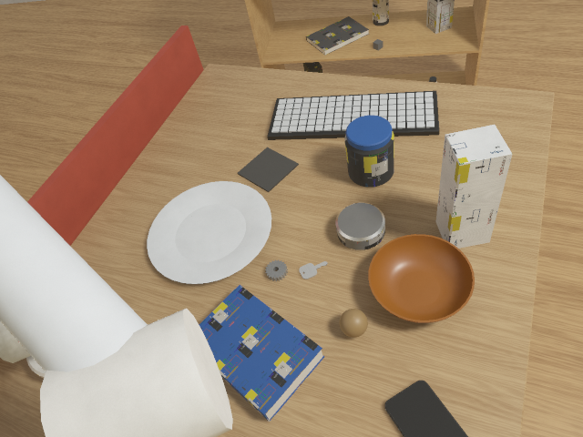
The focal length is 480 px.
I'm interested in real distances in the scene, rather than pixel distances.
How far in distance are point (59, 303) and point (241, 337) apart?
394mm

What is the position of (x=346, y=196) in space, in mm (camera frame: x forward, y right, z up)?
(919, 105, 42)

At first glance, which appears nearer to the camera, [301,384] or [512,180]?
[301,384]

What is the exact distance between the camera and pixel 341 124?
3.370 ft

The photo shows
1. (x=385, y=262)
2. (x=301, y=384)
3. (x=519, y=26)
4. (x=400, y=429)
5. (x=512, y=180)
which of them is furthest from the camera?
(x=519, y=26)

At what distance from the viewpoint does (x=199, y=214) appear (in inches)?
37.31

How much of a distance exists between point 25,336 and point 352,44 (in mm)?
1833

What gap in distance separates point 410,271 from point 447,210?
11.6 centimetres

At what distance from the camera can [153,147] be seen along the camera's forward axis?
110.8 centimetres

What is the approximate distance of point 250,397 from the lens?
0.68 m

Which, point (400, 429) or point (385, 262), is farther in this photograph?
point (385, 262)

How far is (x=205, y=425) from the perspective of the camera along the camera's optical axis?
0.35 metres

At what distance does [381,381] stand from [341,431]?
90 mm

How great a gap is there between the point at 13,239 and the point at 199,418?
20.7 centimetres

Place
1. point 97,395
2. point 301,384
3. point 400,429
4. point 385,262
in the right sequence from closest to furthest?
point 97,395
point 400,429
point 301,384
point 385,262

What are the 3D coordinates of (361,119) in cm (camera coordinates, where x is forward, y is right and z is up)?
(88.1, 12.7, 18.0)

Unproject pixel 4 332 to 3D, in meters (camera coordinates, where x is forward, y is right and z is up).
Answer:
(0.677, -0.403, -0.160)

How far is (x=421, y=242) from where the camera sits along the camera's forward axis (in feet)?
2.59

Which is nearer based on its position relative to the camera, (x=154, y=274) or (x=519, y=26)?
(x=154, y=274)

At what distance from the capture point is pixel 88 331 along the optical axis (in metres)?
0.37

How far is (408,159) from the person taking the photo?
0.95 m

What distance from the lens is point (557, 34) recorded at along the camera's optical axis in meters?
2.29

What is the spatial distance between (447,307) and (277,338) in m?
0.26
